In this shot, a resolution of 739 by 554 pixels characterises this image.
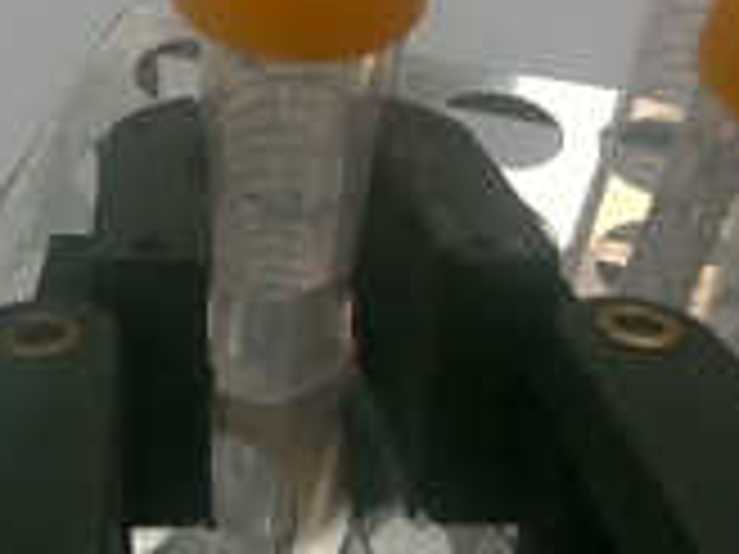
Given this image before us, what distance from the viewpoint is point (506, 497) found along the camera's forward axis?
8.7 cm

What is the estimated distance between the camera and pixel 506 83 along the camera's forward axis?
0.501ft

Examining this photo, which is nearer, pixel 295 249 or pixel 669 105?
pixel 295 249

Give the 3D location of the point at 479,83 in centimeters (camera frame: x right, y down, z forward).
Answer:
(1.6, -3.0, 15.2)

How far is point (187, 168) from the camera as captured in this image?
87 mm

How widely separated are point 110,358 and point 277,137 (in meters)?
0.023

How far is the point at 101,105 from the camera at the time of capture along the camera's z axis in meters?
0.141

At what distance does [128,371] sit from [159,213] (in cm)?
1.3

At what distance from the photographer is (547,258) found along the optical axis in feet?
0.259

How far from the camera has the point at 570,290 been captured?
0.266ft

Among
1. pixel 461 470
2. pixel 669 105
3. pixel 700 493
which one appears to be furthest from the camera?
pixel 669 105

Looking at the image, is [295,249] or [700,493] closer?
[700,493]

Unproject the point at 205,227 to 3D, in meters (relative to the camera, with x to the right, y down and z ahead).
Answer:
(-0.014, -0.004, 0.079)

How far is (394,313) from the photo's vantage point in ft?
0.288

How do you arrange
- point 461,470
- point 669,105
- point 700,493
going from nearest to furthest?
point 700,493 → point 461,470 → point 669,105

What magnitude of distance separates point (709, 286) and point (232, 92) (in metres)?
0.040

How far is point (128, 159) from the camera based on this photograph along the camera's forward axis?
0.287 ft

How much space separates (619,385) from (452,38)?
0.230 m

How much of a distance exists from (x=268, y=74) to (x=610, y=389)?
0.033 metres

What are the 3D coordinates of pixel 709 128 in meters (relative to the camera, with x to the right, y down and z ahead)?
(0.027, -0.012, 0.084)

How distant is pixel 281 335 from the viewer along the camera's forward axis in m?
0.095
